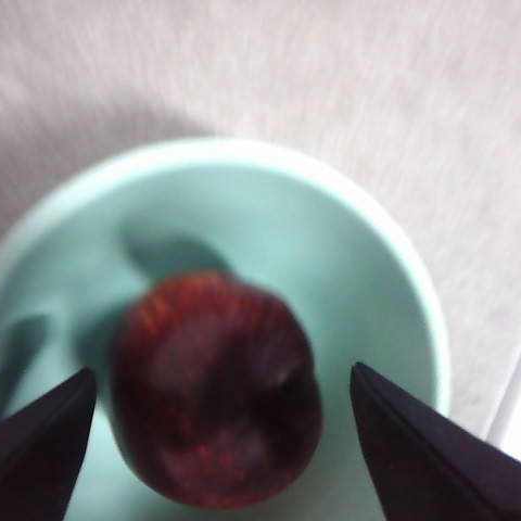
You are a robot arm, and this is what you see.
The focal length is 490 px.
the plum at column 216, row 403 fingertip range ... 0.019 m
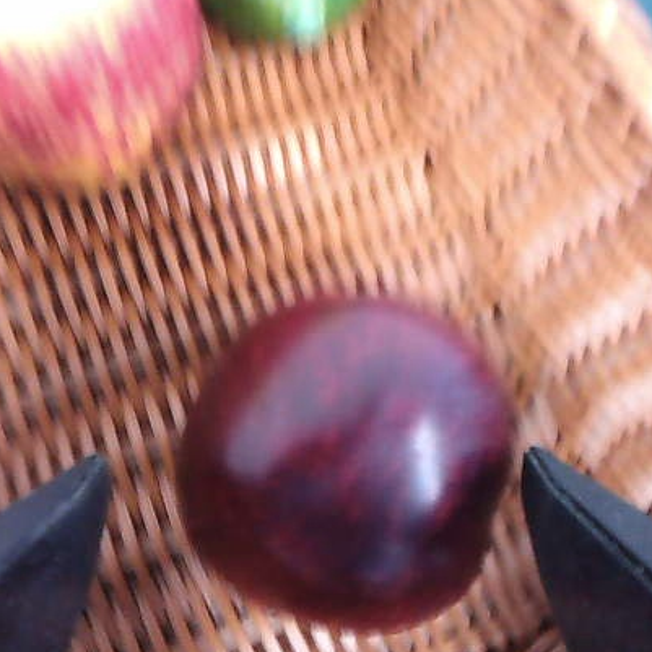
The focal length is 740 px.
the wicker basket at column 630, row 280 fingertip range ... 0.079 m
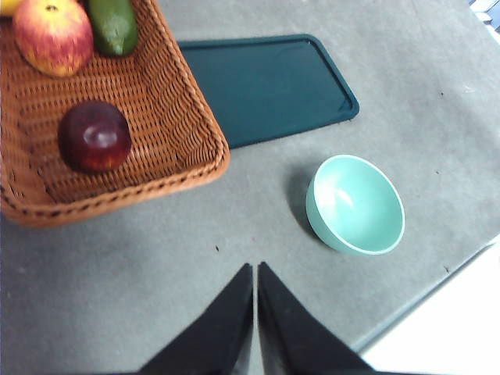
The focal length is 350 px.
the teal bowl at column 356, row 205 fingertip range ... 0.361 m
